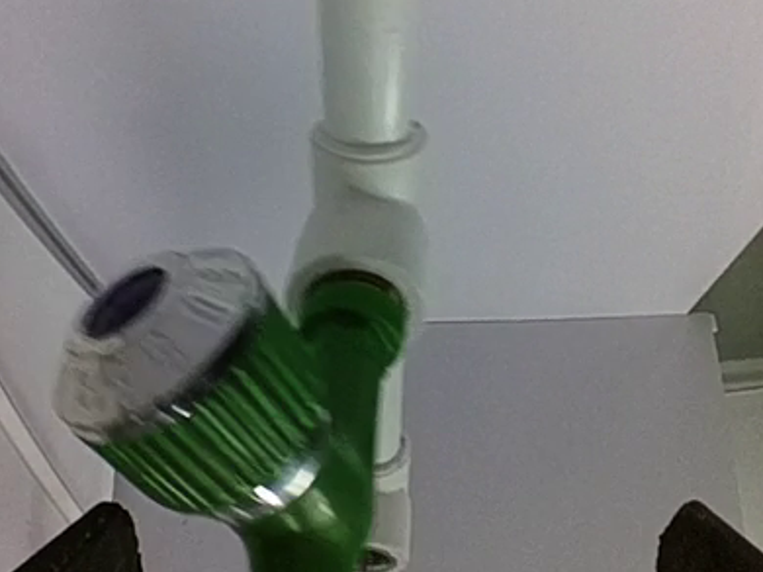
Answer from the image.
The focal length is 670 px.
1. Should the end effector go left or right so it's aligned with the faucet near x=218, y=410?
left
